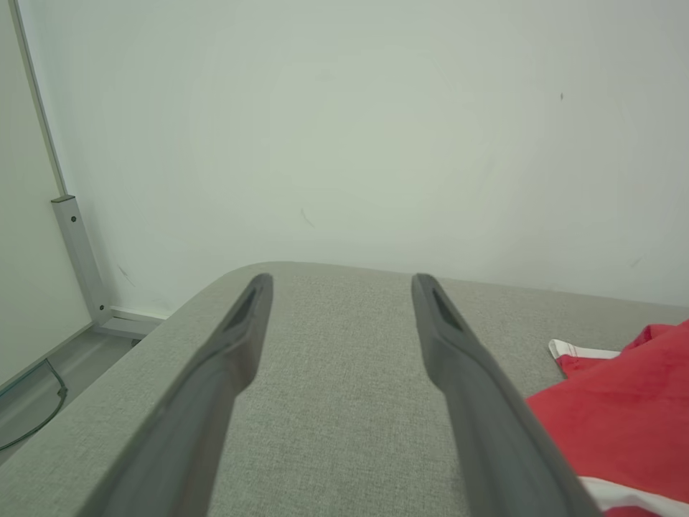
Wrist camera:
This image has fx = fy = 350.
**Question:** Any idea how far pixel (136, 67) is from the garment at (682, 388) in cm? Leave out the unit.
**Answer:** 79.1

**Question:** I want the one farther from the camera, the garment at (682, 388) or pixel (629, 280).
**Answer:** pixel (629, 280)

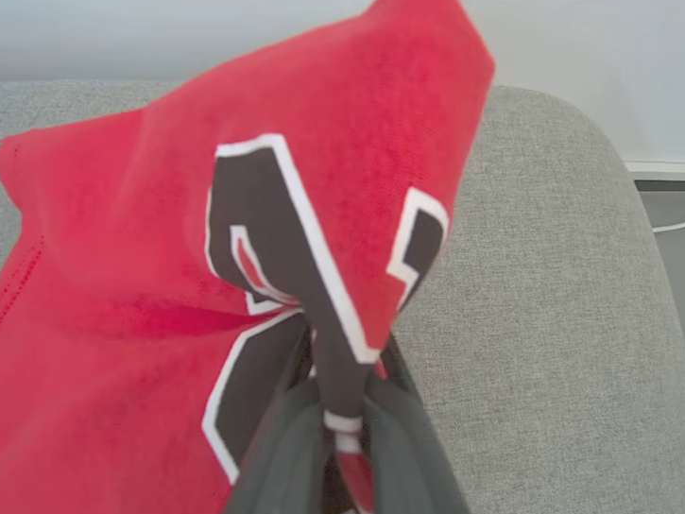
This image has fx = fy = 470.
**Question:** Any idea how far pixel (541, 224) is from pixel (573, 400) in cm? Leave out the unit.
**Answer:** 9.2

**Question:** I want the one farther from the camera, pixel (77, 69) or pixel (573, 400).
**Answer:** pixel (77, 69)

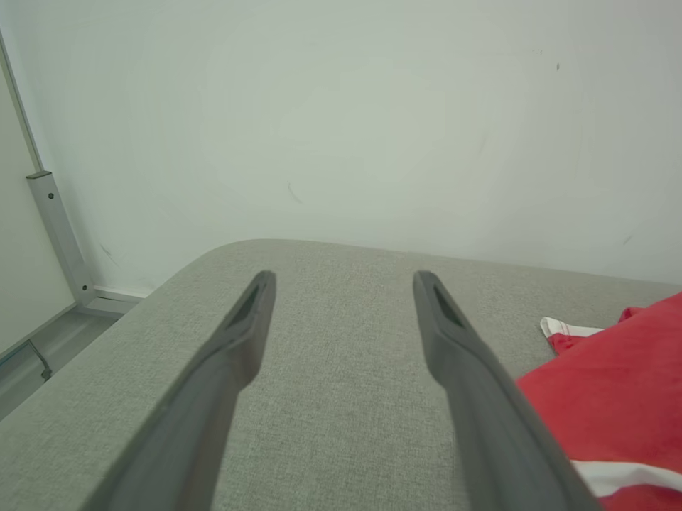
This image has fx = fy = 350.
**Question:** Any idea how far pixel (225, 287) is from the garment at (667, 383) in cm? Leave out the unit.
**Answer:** 35.7

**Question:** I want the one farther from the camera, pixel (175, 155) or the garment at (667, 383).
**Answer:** pixel (175, 155)

